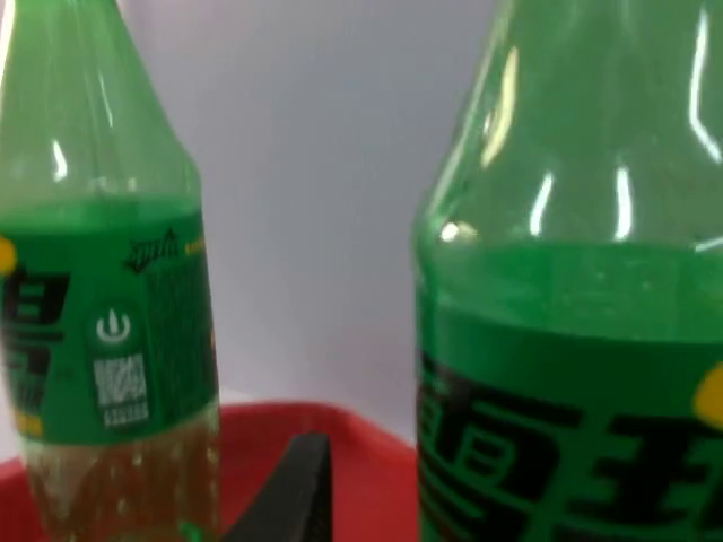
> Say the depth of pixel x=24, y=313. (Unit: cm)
17.7 cm
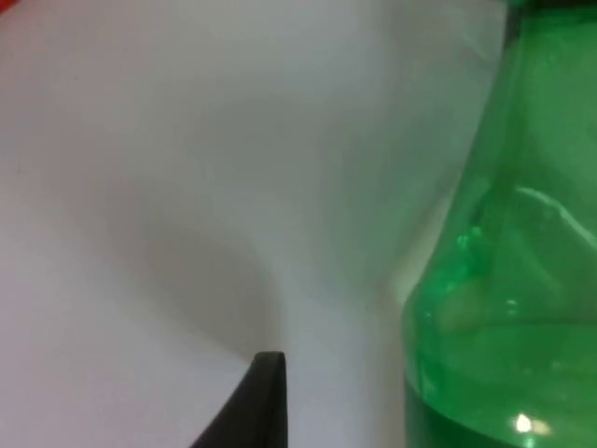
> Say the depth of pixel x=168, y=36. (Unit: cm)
12.4 cm
